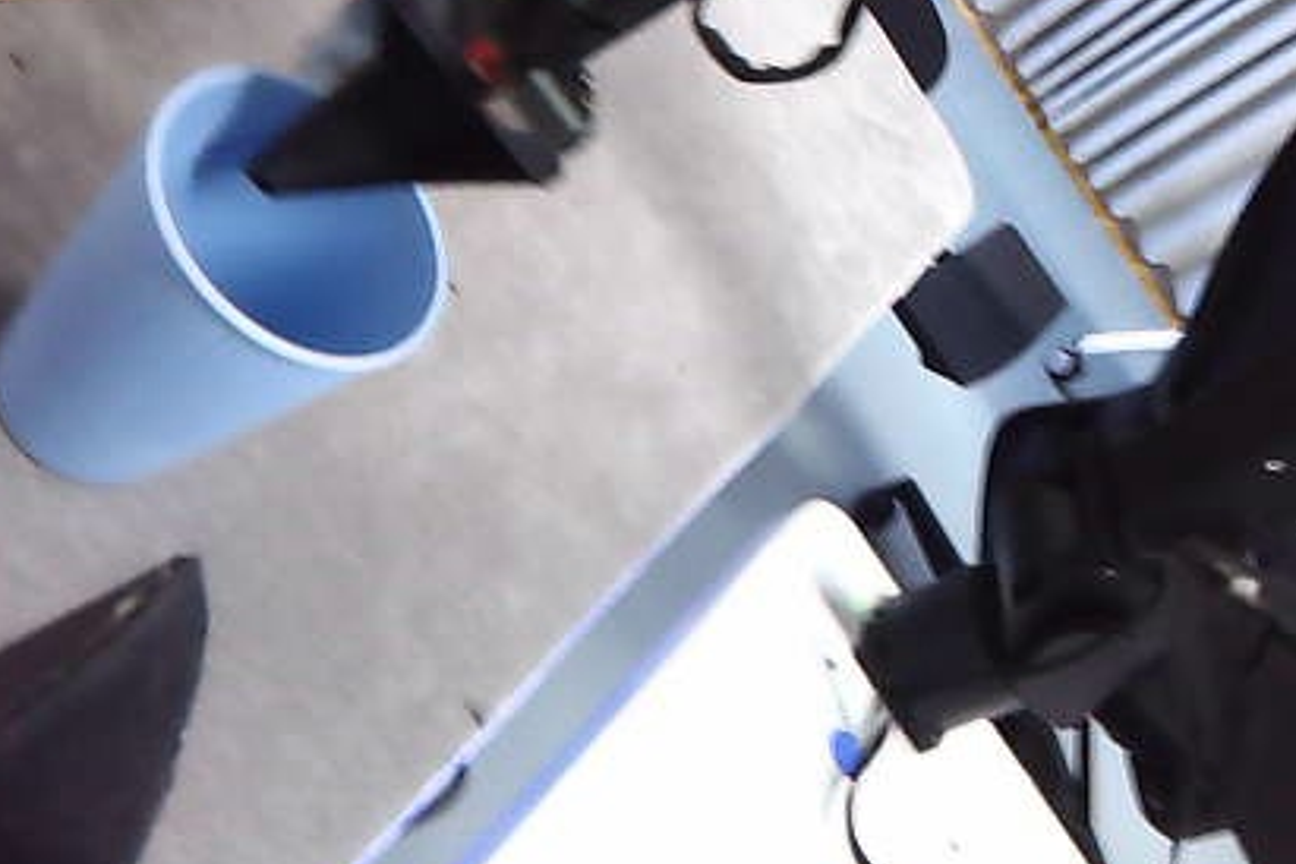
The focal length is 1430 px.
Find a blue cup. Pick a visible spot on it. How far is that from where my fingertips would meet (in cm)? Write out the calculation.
Where the fingertips would meet: pixel (687, 597), depth ~ 13.3 cm
Blue cup: pixel (206, 304), depth ~ 32.1 cm
Ahead = object depth - fingertip depth = 32.1 - 13.3 = 18.8 cm
Right of the fingertips ~ -10.8 cm
Down from the fingertips ~ -2.8 cm
Straight-line distance = sqrt(ahead**2 + right**2 + down**2) = sqrt(18.8**2 + (-10.8)**2 + (-2.8)**2) = 21.9 cm
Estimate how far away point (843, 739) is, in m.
0.585
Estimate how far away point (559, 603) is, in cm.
50.0
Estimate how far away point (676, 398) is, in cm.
60.4
